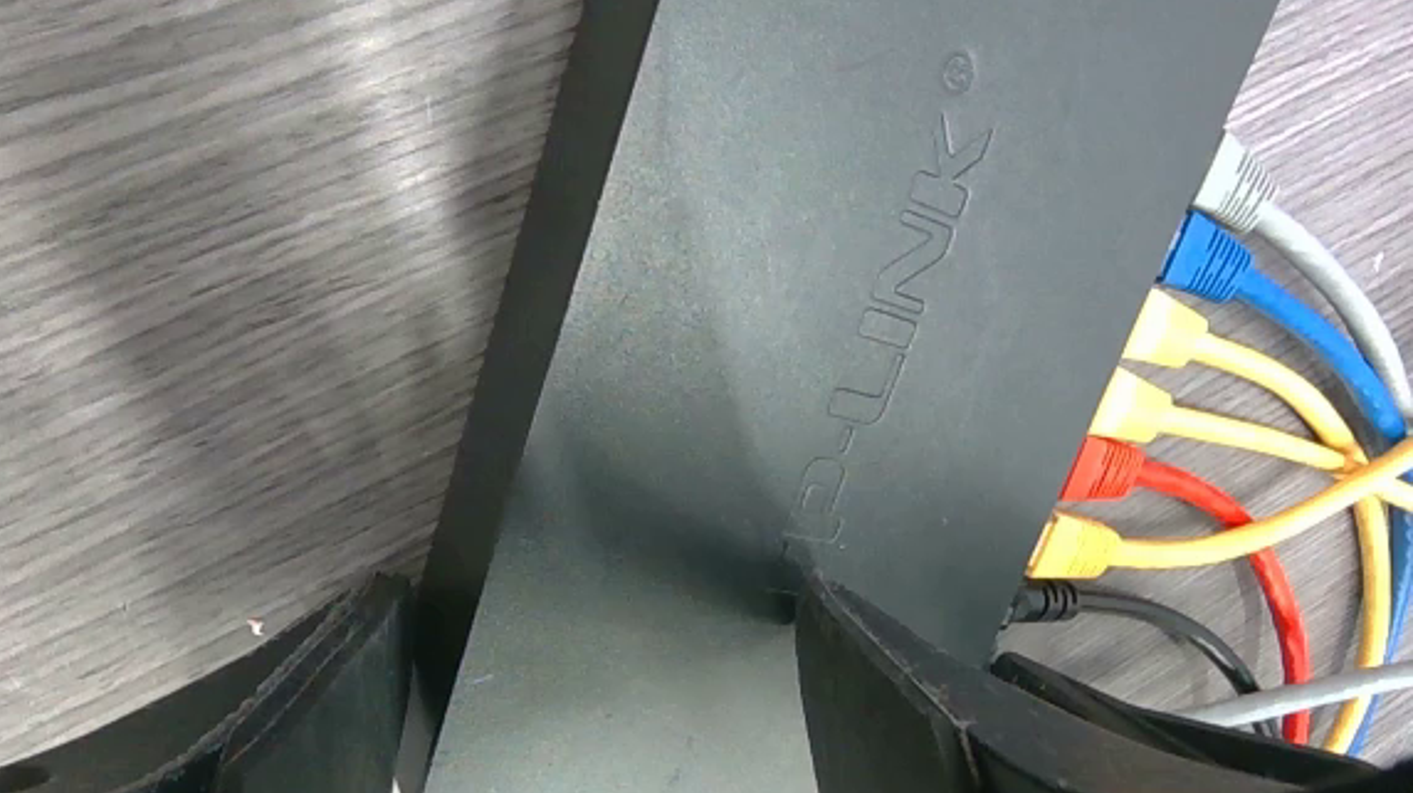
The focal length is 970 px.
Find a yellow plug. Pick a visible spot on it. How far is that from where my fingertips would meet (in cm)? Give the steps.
Where the fingertips would meet: at (603, 591), depth ≈ 14.9 cm
Yellow plug: at (1075, 547), depth ≈ 18.7 cm
Ahead = object depth - fingertip depth = 18.7 - 14.9 = 3.8 cm
Right of the fingertips ≈ 9.1 cm
Down from the fingertips ≈ -0.4 cm
Distance = √(ahead² + right² + down²) = √(3.8² + 9.1² + (-0.4)²) = 9.9 cm
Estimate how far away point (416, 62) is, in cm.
12.5
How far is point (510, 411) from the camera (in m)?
0.132
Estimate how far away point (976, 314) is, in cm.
14.6
